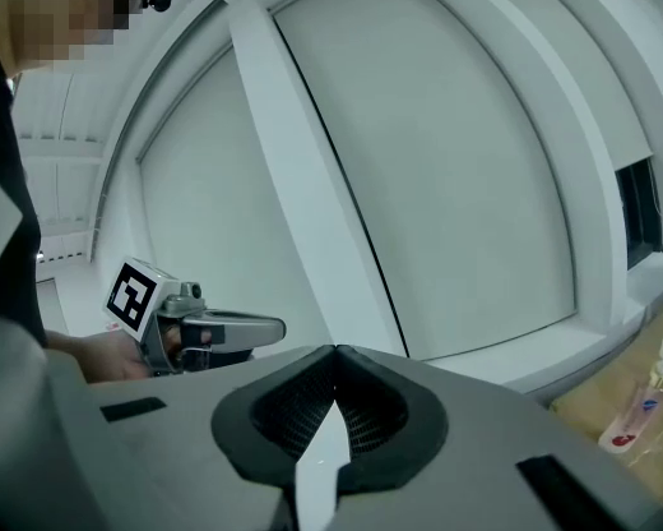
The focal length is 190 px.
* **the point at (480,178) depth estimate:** 544mm
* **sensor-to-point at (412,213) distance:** 667mm
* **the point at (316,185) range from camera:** 598mm
